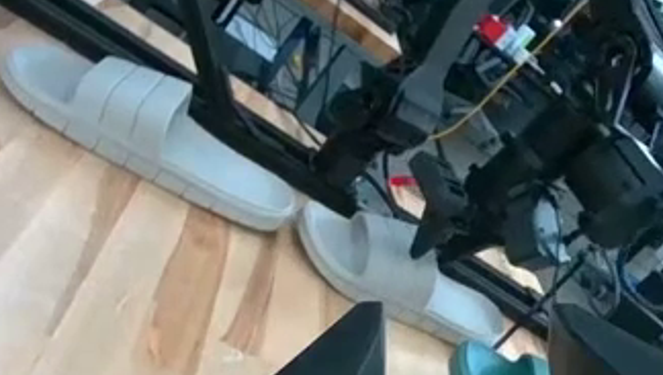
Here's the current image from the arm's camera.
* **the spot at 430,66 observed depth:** 67.7 centimetres
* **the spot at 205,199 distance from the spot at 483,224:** 24.4 centimetres
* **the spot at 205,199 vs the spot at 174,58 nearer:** the spot at 205,199
